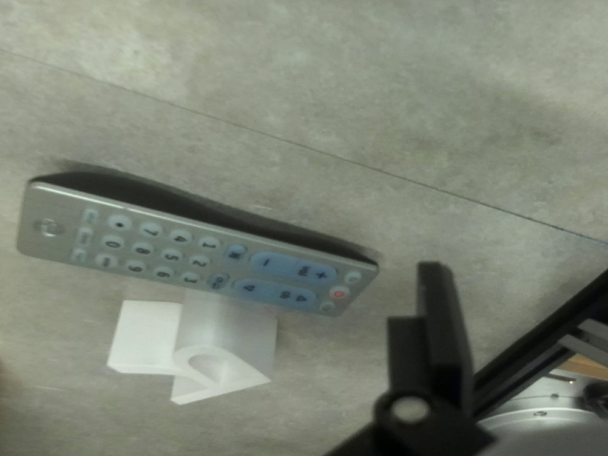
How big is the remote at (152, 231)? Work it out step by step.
True span ≈ 14.9 cm
Opposite edges: (23, 204), (371, 279)
Apparent span = √((371 - 23)² + (279 - 204)²) = 356 px
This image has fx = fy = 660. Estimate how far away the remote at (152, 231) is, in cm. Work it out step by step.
Distance from the camera = focal length × true span / apparent span = 660 × 14.9 / 356 = 27.6 cm
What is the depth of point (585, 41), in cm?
23.1
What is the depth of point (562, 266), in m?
0.342
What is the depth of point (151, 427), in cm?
50.2
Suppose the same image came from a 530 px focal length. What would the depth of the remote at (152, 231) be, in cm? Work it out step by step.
Distance from the camera = focal length × true span / apparent span = 530 × 14.9 / 356 = 22.2 cm
